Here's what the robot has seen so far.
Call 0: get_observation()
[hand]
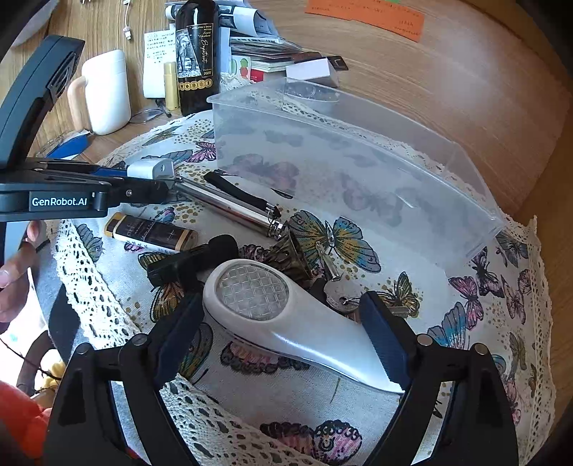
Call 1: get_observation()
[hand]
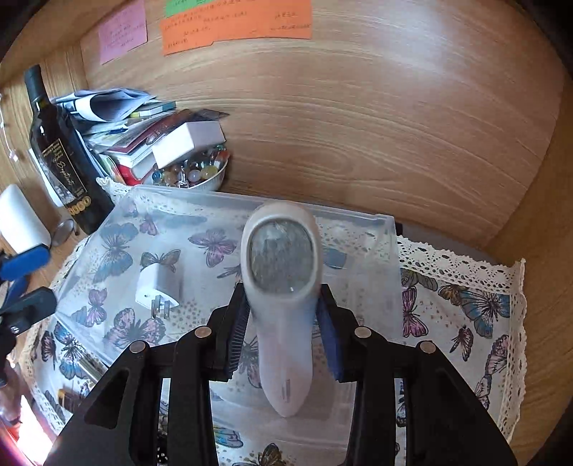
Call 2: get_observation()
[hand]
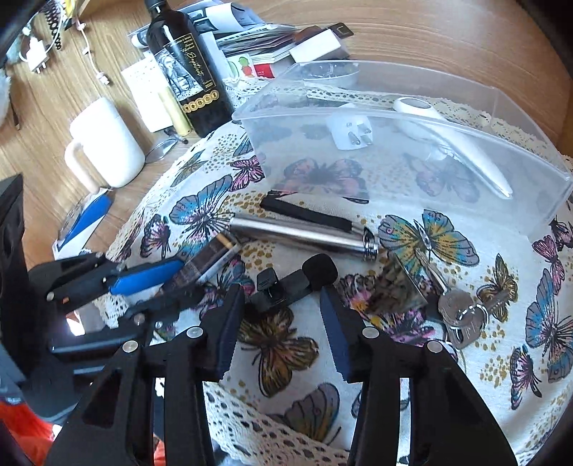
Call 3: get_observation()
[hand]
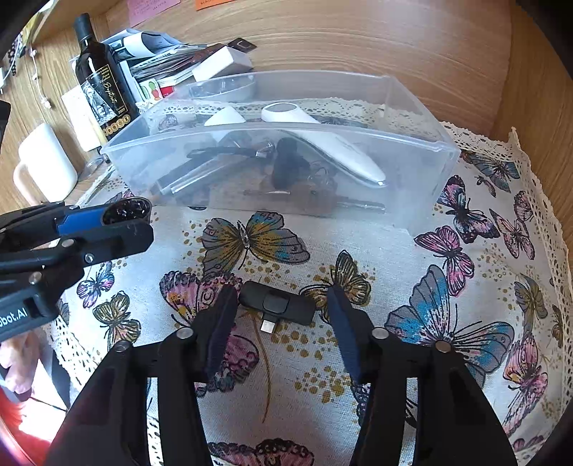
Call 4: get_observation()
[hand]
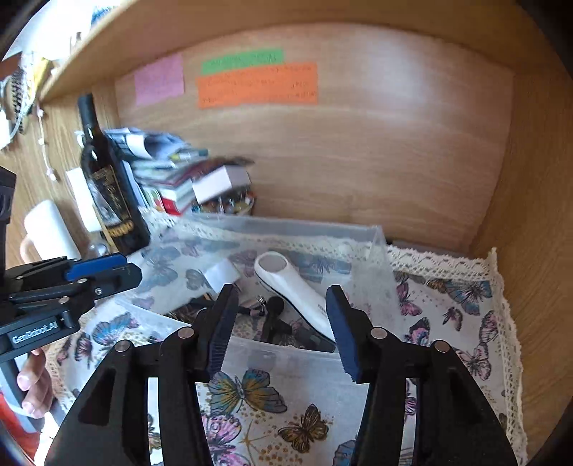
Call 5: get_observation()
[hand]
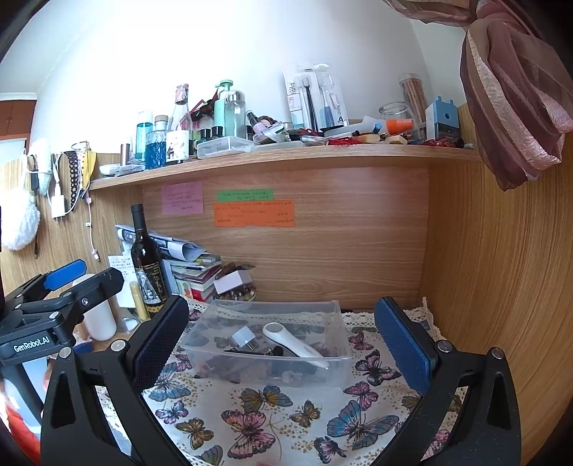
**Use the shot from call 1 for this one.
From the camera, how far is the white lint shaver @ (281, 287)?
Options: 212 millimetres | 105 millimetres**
105 millimetres

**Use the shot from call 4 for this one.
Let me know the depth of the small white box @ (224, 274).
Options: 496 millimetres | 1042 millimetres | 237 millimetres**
237 millimetres

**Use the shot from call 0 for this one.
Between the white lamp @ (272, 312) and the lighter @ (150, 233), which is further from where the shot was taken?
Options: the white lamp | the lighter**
the lighter

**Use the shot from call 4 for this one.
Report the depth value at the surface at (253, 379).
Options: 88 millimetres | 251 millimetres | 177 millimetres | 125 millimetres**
177 millimetres

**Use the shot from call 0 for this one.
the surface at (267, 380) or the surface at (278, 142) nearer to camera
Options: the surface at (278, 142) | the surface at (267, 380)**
the surface at (267, 380)

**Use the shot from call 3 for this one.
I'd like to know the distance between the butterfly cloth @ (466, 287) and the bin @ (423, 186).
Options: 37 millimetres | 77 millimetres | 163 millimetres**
77 millimetres

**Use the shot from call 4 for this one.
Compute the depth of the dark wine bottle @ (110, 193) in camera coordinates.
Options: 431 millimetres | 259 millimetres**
259 millimetres

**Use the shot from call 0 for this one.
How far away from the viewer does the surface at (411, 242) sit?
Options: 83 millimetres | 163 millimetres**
163 millimetres

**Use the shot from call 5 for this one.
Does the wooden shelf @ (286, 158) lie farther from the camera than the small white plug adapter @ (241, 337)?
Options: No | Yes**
No

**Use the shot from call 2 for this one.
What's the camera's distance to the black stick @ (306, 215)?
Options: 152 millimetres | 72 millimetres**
152 millimetres

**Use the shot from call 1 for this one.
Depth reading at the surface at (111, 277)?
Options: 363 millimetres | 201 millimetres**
201 millimetres

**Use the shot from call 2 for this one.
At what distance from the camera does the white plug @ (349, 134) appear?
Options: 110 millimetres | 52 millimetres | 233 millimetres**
110 millimetres

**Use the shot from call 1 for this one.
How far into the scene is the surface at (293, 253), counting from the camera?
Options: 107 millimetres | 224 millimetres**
107 millimetres

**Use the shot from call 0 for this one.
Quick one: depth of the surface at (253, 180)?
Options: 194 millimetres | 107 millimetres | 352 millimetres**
194 millimetres

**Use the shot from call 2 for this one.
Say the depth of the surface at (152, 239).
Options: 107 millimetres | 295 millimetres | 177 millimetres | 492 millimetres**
177 millimetres

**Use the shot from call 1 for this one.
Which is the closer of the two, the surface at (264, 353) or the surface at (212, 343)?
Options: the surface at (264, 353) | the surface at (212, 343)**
the surface at (212, 343)

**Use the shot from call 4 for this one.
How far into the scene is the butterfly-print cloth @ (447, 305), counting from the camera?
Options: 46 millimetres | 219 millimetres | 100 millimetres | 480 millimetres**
219 millimetres

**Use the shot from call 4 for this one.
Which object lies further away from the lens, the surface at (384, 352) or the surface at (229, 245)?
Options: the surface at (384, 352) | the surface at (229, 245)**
the surface at (229, 245)

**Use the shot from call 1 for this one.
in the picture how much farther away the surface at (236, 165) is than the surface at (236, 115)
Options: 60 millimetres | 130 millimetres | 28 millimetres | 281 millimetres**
60 millimetres

